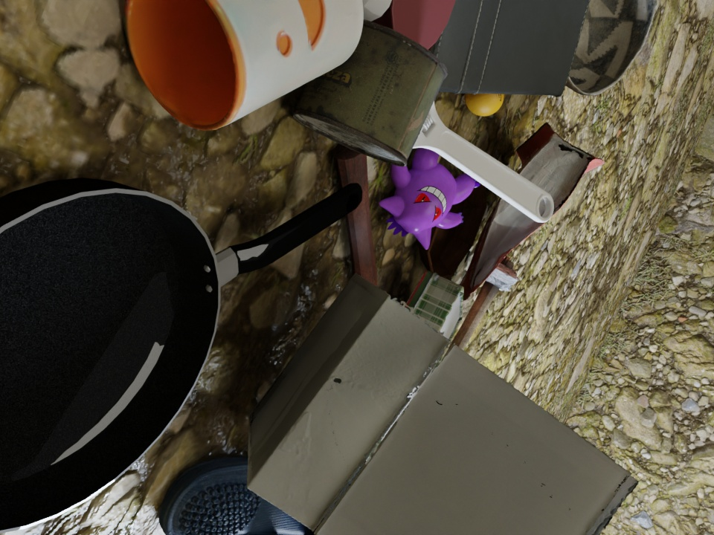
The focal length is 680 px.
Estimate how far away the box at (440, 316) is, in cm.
73.9
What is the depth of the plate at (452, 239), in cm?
79.5
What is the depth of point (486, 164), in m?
0.645
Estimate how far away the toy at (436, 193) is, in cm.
66.7
